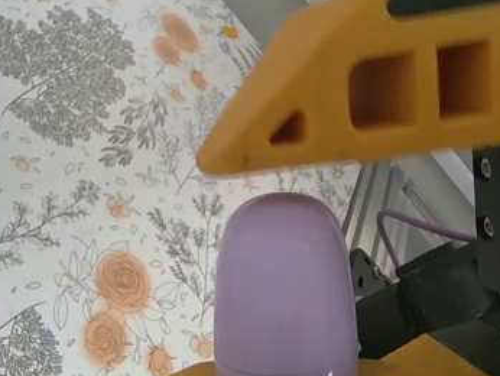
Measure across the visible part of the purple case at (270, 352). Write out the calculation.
Real span ≈ 1.9 cm
Endpoints: (214, 352), (357, 352)
Span in the image = 357 - 214 = 143 px
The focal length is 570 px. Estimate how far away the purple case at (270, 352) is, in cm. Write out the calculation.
Distance from the camera = focal length · real span / span in the image = 570 · 1.9 / 143 = 7.6 cm
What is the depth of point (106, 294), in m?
0.342
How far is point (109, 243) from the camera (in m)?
0.362
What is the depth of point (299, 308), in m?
0.073
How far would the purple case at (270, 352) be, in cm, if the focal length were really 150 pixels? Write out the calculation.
Distance from the camera = focal length · real span / span in the image = 150 · 1.9 / 143 = 2.0 cm
